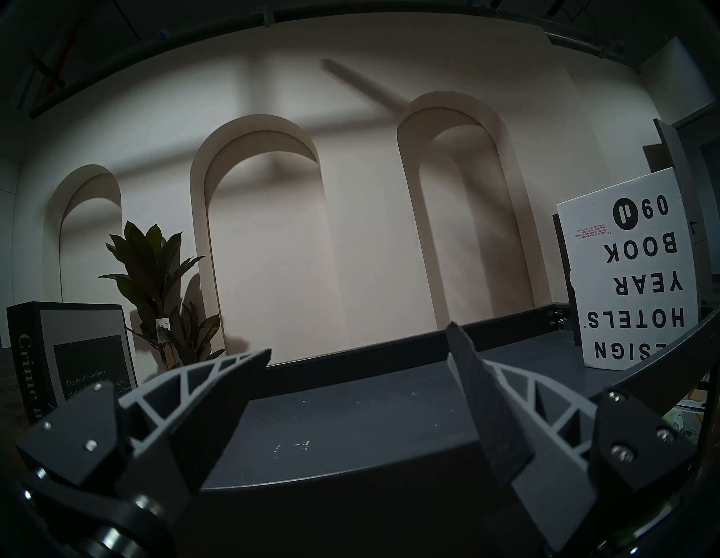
- How far off is the spot at pixel (230, 345) from whoever took this picture in feet?
- ~5.5 feet
- what is distance of the spot at pixel (548, 255) to the camera
(in feet)
- ~5.4 feet
- Is it the case that the spot at pixel (405, 367) lies farther from the camera than the spot at pixel (123, 73)? Return a boolean.
- False
